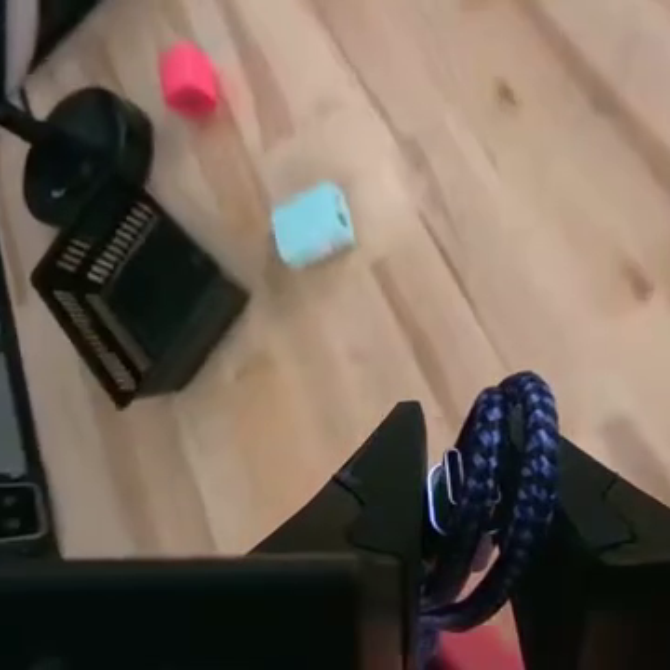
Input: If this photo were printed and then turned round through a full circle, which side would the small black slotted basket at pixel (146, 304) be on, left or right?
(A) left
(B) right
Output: A
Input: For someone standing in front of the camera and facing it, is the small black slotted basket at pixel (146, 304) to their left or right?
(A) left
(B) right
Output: B
